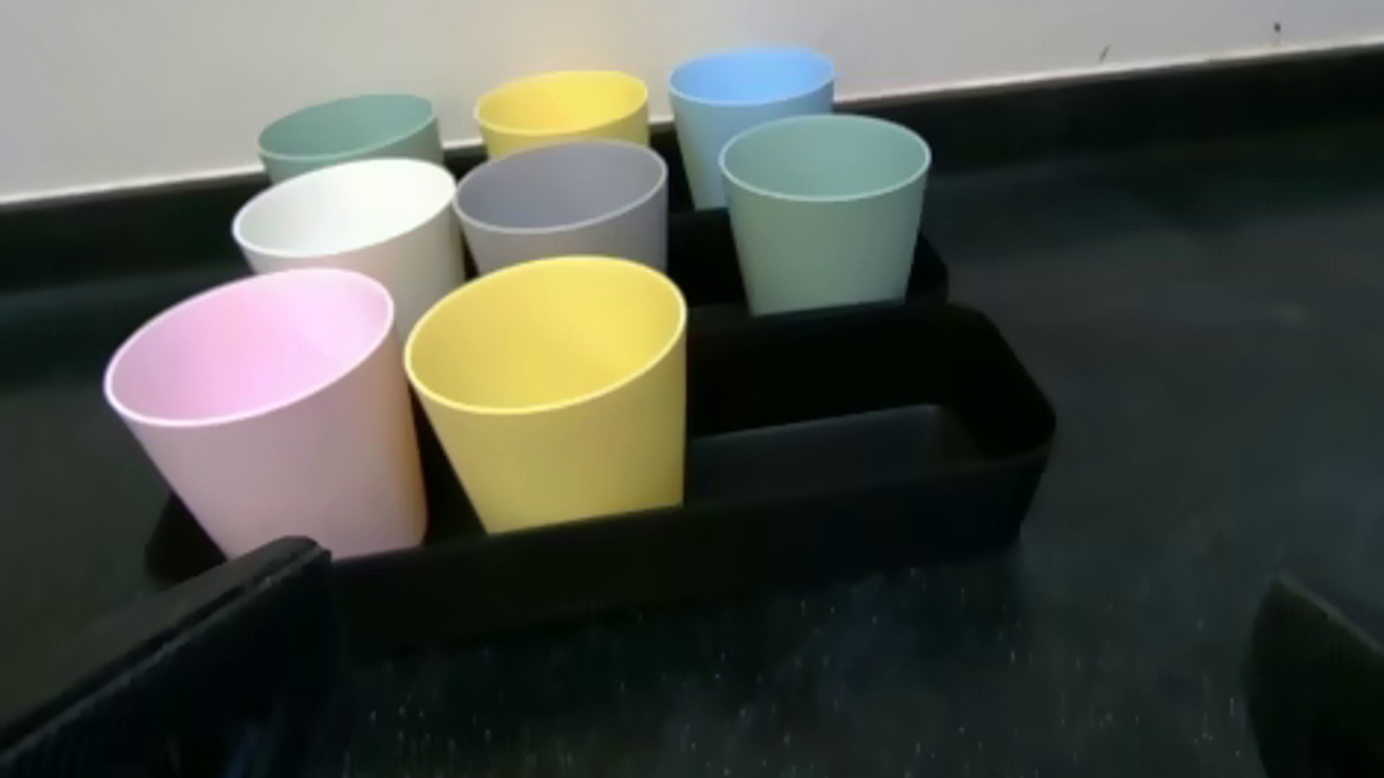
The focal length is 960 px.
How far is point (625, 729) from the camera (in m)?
0.251
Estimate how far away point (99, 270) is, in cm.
47.9
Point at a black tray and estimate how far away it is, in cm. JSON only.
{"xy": [870, 412], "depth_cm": 35.2}
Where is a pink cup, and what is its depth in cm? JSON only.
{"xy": [252, 383], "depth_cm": 28.3}
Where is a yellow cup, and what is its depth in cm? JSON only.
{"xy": [548, 344], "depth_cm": 29.0}
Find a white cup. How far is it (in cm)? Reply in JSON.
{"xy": [359, 217], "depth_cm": 35.8}
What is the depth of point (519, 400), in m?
0.288
